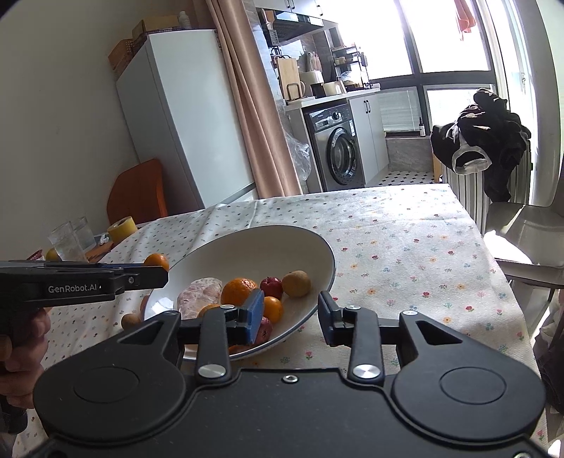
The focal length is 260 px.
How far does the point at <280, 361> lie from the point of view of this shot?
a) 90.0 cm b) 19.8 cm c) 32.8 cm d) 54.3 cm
b)
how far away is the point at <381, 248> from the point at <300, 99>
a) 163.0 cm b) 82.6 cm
a)
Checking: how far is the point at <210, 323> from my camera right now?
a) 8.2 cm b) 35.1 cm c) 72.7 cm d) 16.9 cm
a)
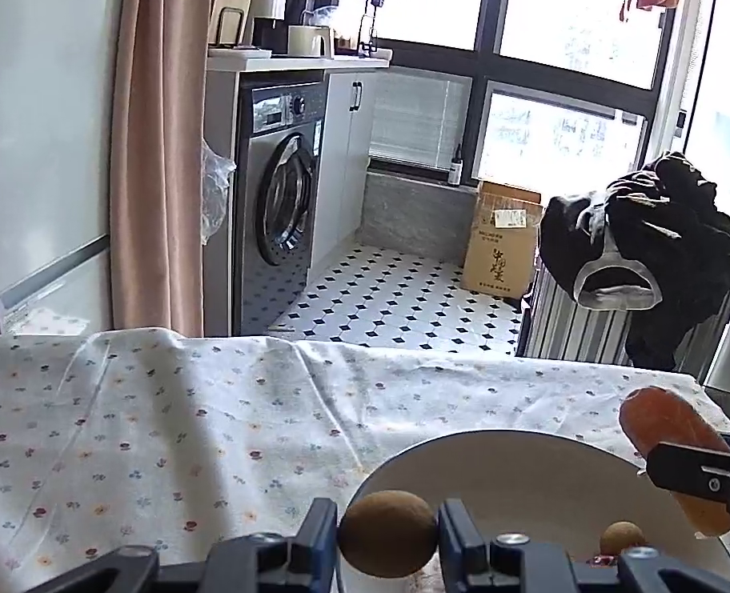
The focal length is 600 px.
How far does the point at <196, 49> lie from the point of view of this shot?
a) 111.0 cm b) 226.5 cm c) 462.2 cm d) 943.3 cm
a)
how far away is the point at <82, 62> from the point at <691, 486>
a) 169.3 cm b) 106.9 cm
b)
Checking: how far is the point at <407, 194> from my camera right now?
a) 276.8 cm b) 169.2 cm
a)
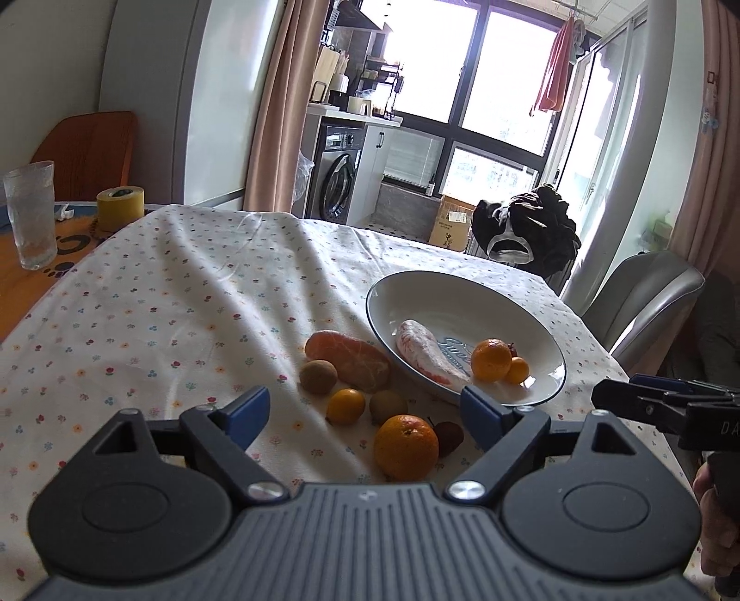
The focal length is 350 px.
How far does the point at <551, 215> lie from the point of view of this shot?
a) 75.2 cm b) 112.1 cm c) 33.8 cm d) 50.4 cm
b)
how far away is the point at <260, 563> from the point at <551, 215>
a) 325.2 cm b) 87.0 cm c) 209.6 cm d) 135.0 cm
d)
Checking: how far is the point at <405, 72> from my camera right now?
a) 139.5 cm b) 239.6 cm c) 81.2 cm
b)
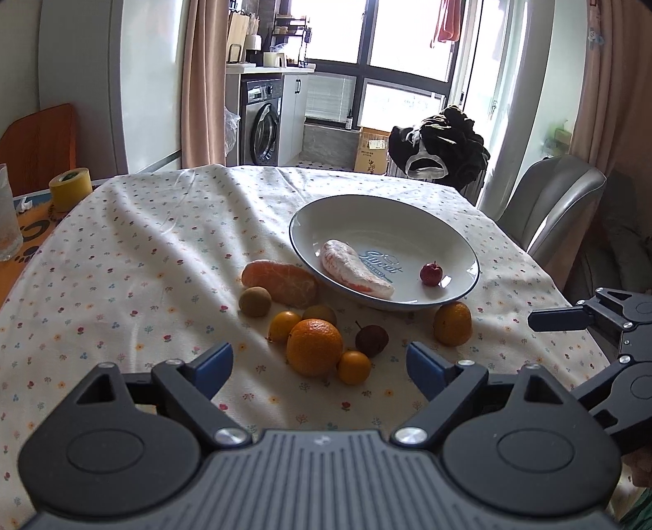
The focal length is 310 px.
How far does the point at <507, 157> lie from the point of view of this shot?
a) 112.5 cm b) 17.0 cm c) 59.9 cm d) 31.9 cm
a)
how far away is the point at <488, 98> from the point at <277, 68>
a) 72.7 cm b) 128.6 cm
b)
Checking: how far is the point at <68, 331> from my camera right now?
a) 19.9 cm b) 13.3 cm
a)
